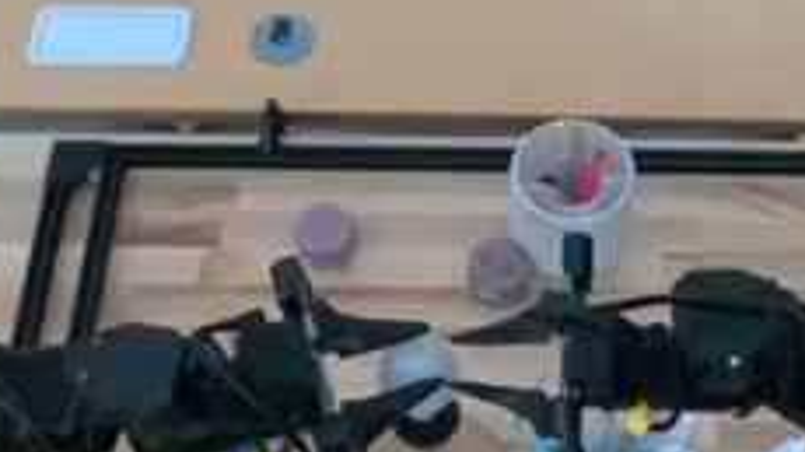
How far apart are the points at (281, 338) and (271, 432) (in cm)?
8.5
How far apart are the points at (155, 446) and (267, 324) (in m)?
0.12
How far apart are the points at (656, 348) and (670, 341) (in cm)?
1.2
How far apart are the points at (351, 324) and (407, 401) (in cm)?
6.7
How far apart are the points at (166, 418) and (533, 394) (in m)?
0.24
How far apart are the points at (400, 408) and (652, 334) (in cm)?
17.9
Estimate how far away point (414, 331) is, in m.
0.78
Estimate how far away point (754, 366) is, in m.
0.71
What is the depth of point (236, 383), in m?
0.75
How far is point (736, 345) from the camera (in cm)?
67.0
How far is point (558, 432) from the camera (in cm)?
76.5
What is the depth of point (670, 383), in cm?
75.0
